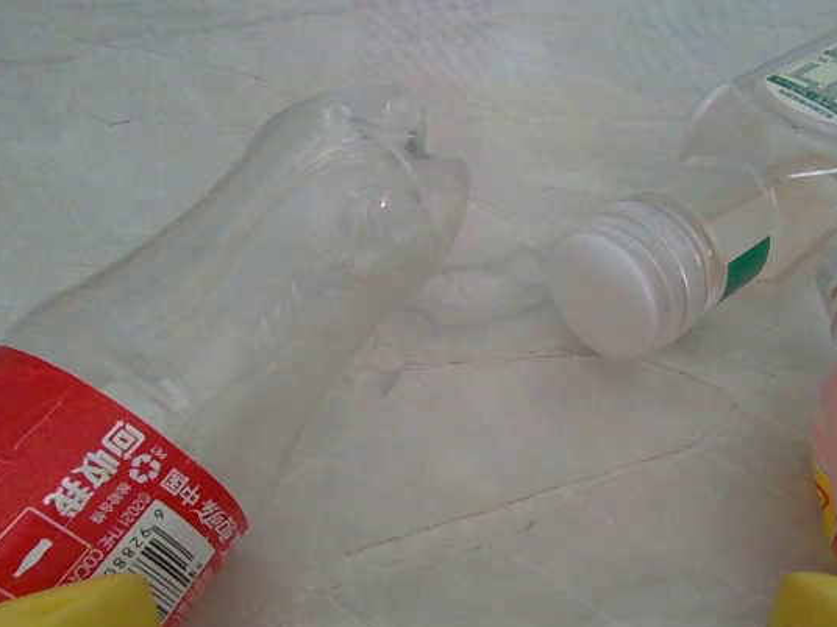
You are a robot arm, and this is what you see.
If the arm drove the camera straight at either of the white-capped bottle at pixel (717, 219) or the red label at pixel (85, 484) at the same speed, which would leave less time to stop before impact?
the red label
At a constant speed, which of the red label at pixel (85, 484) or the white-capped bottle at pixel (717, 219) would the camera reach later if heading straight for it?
the white-capped bottle
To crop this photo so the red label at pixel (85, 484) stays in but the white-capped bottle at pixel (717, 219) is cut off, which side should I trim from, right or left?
right
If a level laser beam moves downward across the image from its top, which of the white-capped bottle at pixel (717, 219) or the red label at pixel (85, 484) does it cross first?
the white-capped bottle
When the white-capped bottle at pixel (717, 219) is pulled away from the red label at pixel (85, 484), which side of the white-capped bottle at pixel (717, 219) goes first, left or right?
right
